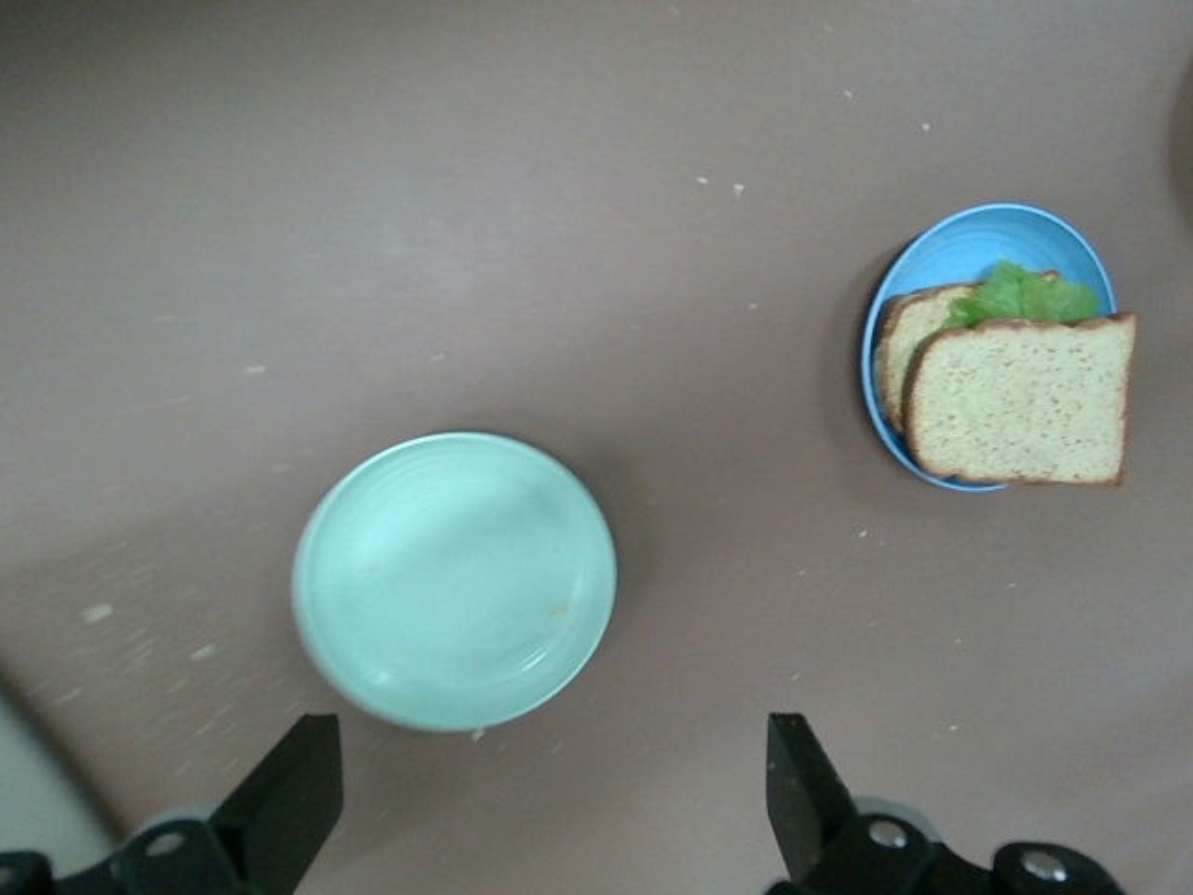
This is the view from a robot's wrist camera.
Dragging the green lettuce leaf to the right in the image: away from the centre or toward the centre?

Away from the centre

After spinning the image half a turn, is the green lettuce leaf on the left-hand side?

Yes

